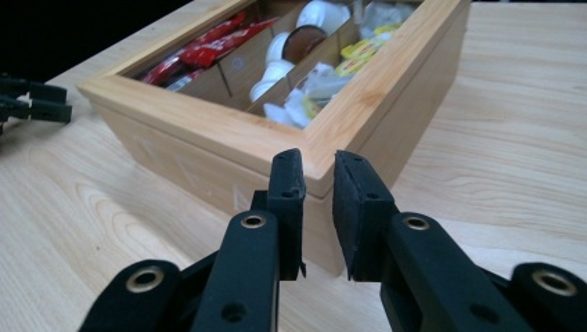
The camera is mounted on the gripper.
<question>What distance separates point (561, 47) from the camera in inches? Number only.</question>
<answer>11.4</answer>
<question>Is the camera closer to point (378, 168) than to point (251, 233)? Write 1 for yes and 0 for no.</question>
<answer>0</answer>
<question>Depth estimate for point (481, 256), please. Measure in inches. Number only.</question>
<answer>6.7</answer>
